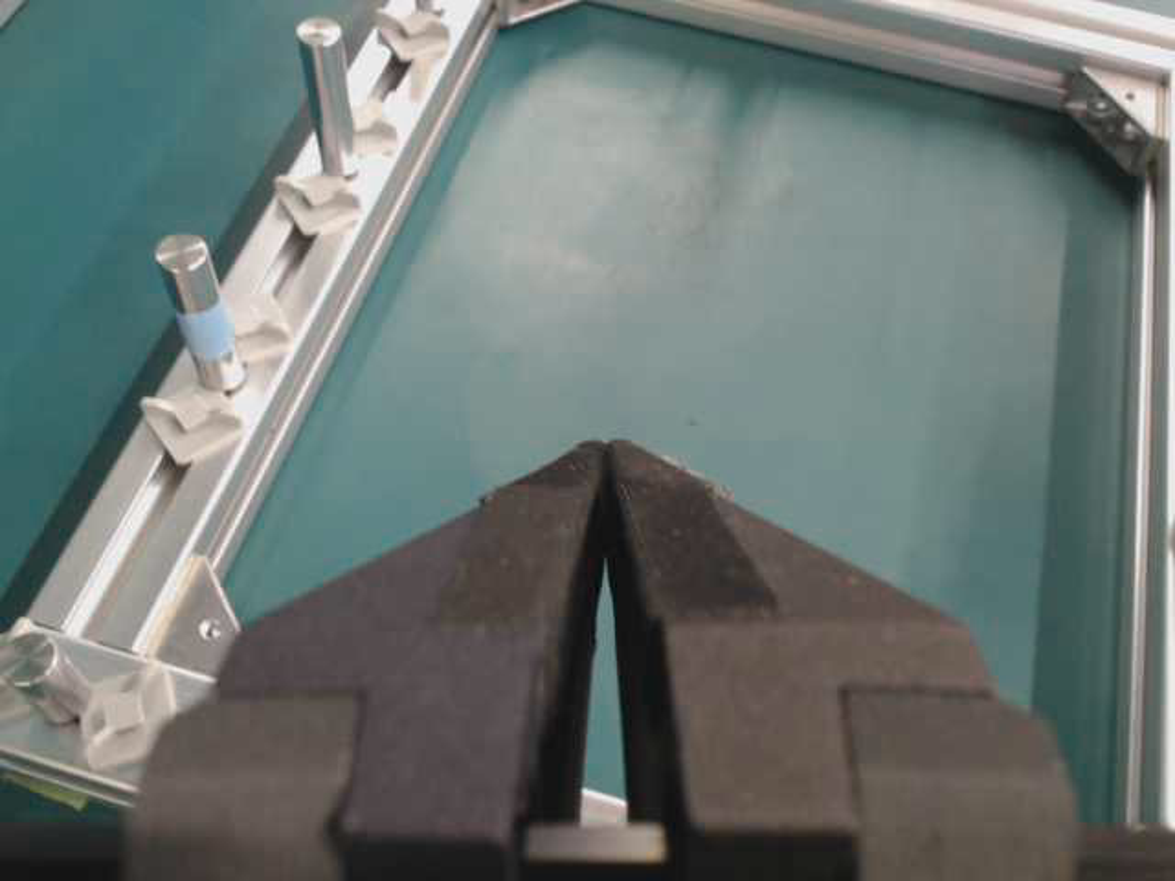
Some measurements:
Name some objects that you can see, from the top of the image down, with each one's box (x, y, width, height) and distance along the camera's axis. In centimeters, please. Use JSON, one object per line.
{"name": "aluminum frame", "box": [0, 0, 1175, 826], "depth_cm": 29.0}
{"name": "metal cylinder", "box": [297, 17, 61, 159], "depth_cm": 31.8}
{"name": "metal cylinder", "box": [156, 235, 90, 156], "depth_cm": 27.1}
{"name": "metal cylinder", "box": [0, 633, 90, 92], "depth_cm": 25.1}

